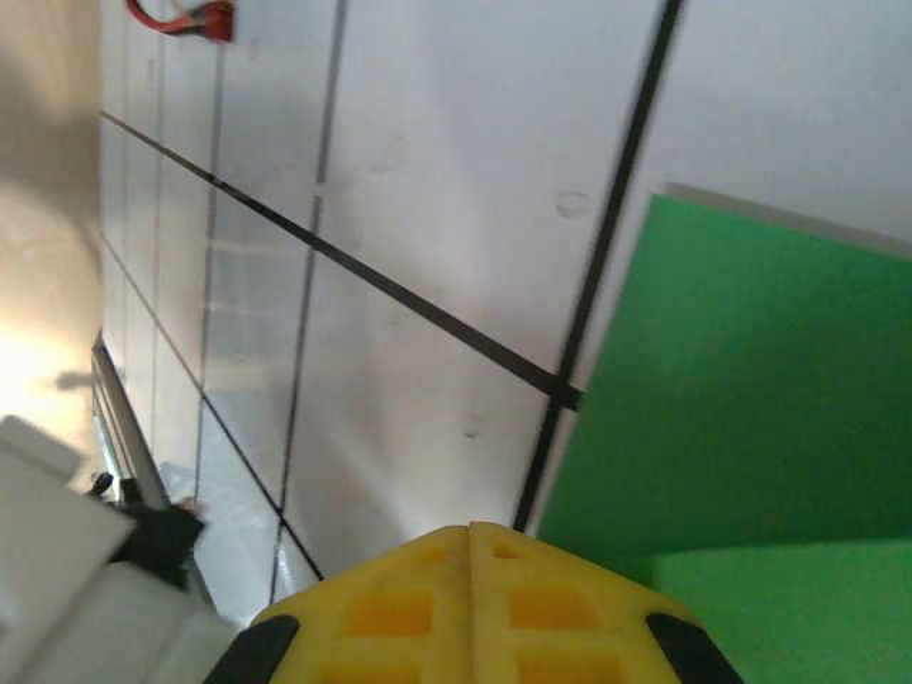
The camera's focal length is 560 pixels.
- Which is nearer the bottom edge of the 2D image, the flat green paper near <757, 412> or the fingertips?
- The fingertips are closer to the bottom edge than the flat green paper near <757, 412>.
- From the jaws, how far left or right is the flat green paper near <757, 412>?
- Roughly 3.6 centimeters right for the flat green paper near <757, 412>.
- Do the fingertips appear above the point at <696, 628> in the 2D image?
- Yes.
